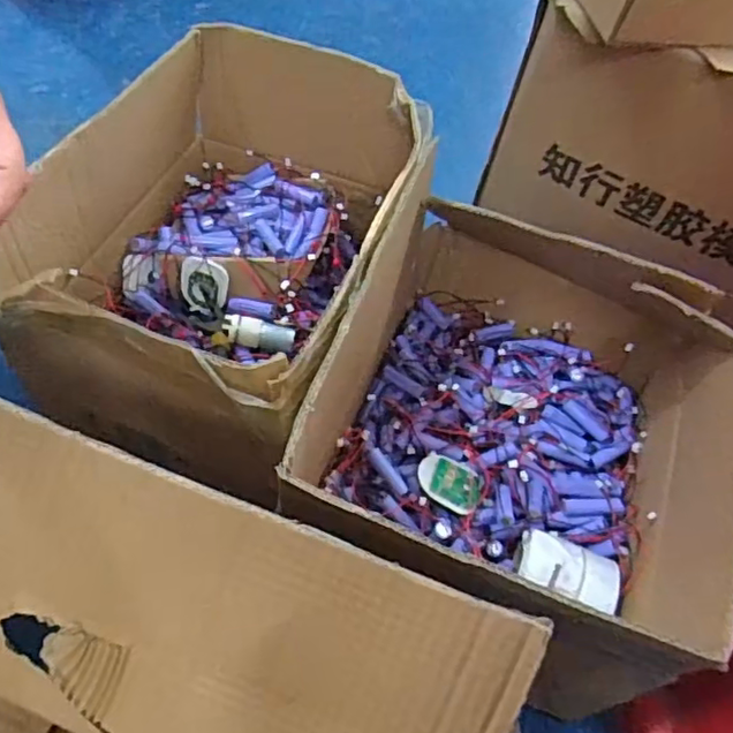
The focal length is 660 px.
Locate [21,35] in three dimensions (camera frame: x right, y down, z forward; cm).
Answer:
(-56.2, -54.0, 104.2)

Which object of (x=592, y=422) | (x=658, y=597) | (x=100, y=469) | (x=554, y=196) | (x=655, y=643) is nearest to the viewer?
(x=100, y=469)

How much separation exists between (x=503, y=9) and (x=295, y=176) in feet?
2.299

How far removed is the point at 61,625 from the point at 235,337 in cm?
30.7

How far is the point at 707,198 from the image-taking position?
639mm

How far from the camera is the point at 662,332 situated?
0.652 metres

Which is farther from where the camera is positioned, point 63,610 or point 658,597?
point 658,597

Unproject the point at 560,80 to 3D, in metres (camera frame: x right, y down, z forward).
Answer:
(0.188, -0.279, 0.634)

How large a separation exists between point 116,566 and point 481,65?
0.990 meters

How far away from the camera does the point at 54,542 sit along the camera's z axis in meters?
0.340

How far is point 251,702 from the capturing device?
0.347 m

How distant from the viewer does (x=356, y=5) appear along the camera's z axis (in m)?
1.149

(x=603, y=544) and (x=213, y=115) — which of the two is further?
(x=213, y=115)

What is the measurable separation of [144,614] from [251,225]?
0.449 m

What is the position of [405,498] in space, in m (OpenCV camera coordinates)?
(0.034, 0.117, 0.597)

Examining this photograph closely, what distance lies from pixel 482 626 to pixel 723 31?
1.661 feet

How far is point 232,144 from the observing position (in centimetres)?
73.0

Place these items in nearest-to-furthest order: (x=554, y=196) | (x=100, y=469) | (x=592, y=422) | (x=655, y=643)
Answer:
(x=100, y=469), (x=655, y=643), (x=592, y=422), (x=554, y=196)

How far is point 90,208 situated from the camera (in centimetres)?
59.7

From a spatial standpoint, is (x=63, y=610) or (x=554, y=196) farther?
(x=554, y=196)

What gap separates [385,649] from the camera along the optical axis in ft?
1.096

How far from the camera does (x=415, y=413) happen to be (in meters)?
0.644

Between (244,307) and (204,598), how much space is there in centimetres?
36.0
